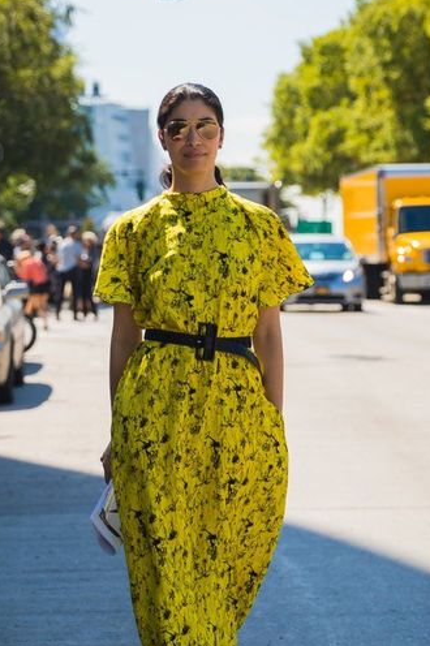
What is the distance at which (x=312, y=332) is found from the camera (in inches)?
1247

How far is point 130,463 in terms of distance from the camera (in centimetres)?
501

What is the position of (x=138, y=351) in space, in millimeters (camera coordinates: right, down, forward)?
(-199, 73, 5055)

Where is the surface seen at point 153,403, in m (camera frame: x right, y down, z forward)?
(-0.16, 0.21, 4.99)

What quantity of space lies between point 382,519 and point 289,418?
5.92 metres

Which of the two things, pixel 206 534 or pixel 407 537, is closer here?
pixel 206 534

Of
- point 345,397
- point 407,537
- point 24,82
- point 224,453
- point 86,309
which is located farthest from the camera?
point 24,82

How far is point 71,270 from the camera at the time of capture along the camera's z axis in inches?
1450

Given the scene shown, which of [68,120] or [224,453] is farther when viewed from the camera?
[68,120]

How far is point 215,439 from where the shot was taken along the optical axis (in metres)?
5.01

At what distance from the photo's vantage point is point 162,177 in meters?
5.30

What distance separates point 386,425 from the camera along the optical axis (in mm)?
15139

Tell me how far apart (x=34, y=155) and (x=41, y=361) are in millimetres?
30109

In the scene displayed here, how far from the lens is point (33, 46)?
52337 mm

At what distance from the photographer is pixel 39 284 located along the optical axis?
1249 inches

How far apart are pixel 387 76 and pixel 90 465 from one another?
54574 mm

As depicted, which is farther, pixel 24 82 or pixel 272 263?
pixel 24 82

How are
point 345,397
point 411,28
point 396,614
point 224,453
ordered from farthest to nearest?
point 411,28 → point 345,397 → point 396,614 → point 224,453

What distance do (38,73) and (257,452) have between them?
4831cm

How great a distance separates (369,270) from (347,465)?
4017cm

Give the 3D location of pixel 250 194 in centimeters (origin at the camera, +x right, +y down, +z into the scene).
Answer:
(102, -366, 5533)

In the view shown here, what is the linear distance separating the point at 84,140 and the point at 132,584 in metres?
52.8

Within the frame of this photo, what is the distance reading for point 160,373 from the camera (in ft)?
16.4
